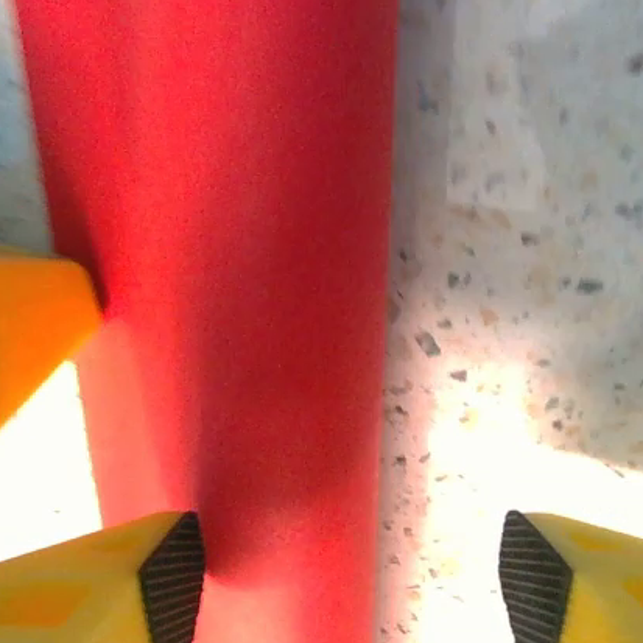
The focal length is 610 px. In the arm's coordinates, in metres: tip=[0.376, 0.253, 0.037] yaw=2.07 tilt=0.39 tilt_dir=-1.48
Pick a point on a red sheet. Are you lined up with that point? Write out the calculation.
Red sheet: at (210, 73)
Going straight down, the gripper lands at: (400, 454)
Offset right in the image: about -0.025 m
Offset up in the image: about 0.068 m
Image right, in the arm's axes = (cos(yaw), sin(yaw)) = (cos(2.07), sin(2.07)) = (-0.479, 0.878)
Image up, in the arm's axes = (-sin(yaw), cos(yaw)) = (-0.878, -0.479)
Move = offset right * image right + offset up * image up = -0.025 * (-0.479, 0.878) + 0.068 * (-0.878, -0.479) = (-0.048, -0.055) m
Target = tip + move = (0.376, 0.253) + (-0.048, -0.055) = (0.328, 0.198) m
Length of the move = sqrt((-0.048)^2 + (-0.055)^2) = 0.073 m
Lined up (within 0.02 m)? 0.073 >= 0.02, so no
